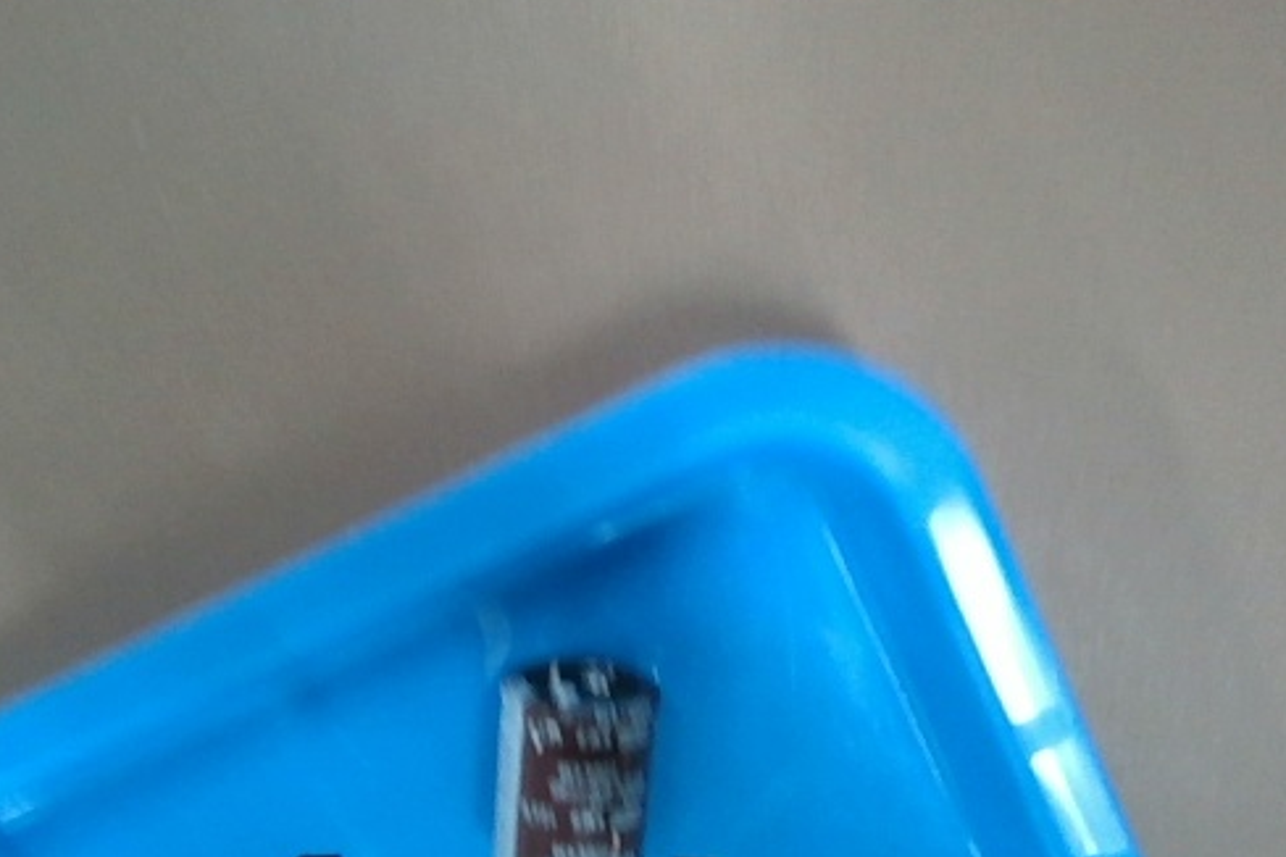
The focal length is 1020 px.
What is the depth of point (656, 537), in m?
0.198
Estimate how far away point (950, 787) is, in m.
0.204
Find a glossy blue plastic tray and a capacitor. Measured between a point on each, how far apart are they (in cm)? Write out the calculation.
Glossy blue plastic tray: pixel (761, 529), depth ≈ 19.6 cm
Capacitor: pixel (574, 713), depth ≈ 18.0 cm
Offset across the image ≈ 4.9 cm
Depth offset = 19.6 - 18.0 = 1.6 cm
Total distance = √(offset across the image² + depth offset²) = √(4.9² + 1.6²) = 5.2 cm
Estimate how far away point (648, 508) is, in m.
0.196
